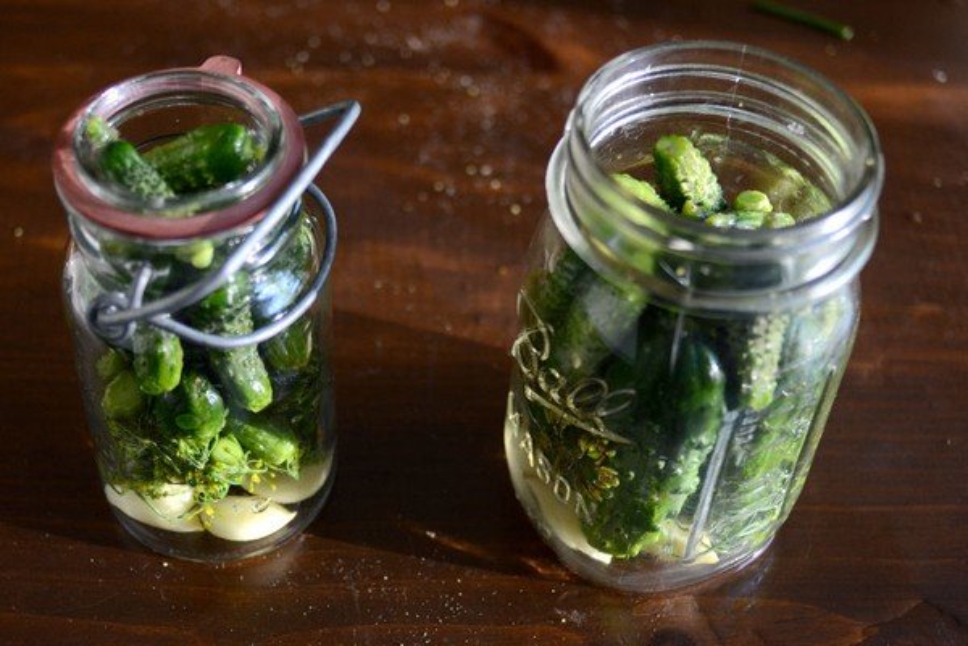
Give your best guess for how wide the glass jar @ column 689, row 314 is. [inches] Tell me briefly.
Somewhere near 3.5 inches.

What's the depth to the jar rim @ column 696, row 234, in inches? Tell me briefly.
19.8 inches, roughly.

For a 1.3 inches opening, is the jar rim @ column 696, row 234 narrow enough? (Y/N)
N

